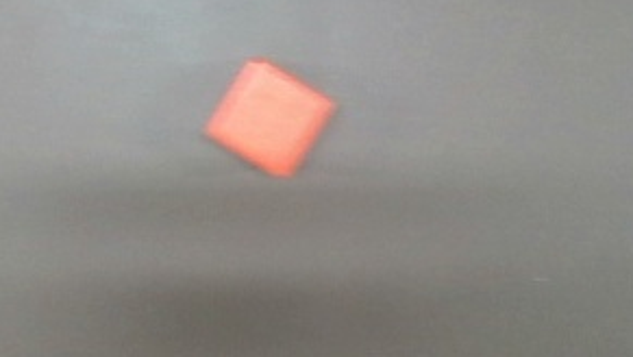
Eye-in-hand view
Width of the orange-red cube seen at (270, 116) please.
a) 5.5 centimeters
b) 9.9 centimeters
a) 5.5 centimeters
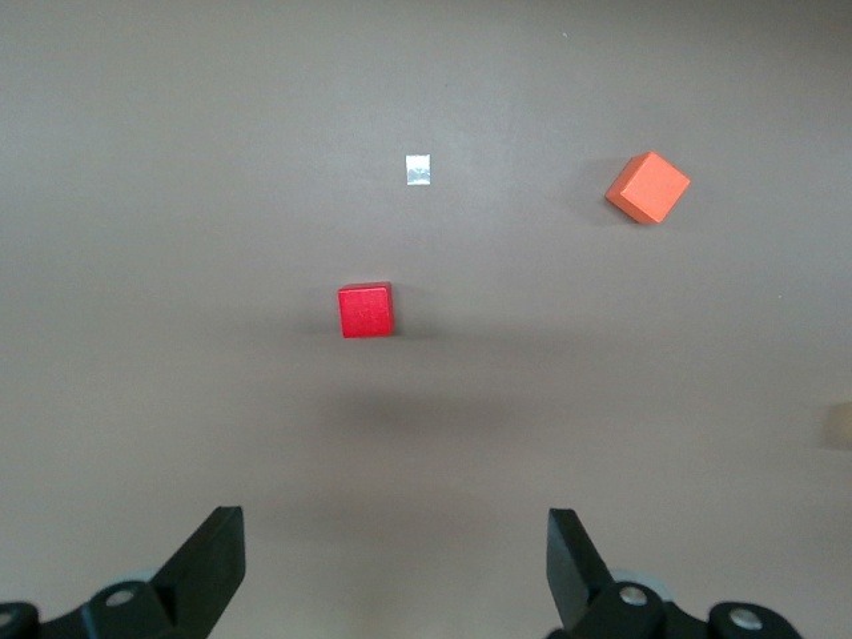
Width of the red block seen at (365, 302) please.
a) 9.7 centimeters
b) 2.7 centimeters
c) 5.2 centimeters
c) 5.2 centimeters
